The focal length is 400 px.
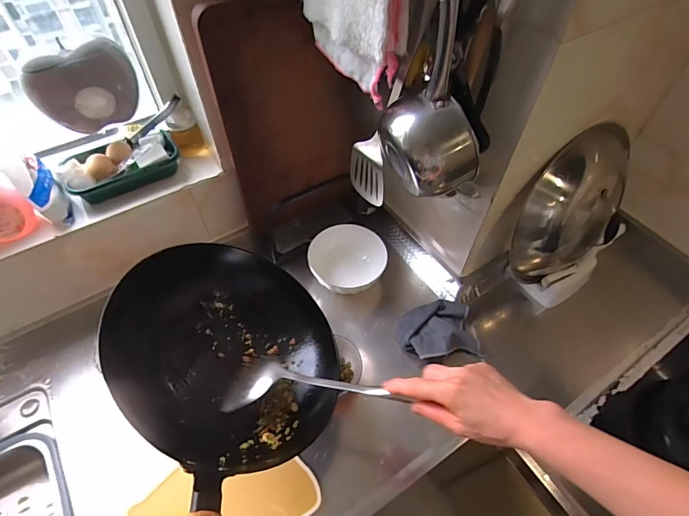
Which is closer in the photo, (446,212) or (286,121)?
(286,121)

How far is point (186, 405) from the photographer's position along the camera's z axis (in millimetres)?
527

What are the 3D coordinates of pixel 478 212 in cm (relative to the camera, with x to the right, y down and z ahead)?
(22.8, -7.8, 68.1)

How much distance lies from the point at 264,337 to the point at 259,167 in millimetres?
301

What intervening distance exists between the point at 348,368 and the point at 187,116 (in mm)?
548

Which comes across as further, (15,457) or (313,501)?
(15,457)

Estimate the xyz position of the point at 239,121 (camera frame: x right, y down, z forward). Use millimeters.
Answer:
(-163, -213, 626)

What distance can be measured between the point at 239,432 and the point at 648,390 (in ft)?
2.287

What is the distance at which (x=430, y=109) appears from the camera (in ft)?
1.557

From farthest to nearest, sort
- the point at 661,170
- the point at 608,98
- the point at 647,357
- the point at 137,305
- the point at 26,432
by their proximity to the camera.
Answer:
the point at 661,170 → the point at 647,357 → the point at 26,432 → the point at 608,98 → the point at 137,305

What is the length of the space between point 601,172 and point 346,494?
0.700 metres

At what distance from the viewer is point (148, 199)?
71.7 cm

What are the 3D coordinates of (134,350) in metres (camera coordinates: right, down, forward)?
(-0.255, 0.113, 0.488)

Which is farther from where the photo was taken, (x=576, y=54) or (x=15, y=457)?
(x=15, y=457)

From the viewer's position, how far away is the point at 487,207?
0.658 metres

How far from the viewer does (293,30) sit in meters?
0.554

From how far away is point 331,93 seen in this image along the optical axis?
0.686m

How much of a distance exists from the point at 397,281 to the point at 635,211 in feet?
2.218

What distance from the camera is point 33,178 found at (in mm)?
609

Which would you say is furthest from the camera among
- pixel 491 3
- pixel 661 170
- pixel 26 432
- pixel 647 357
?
pixel 661 170

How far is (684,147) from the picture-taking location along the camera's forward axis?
2.868 ft

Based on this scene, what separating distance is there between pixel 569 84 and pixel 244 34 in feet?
1.471

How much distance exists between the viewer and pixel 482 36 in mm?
473
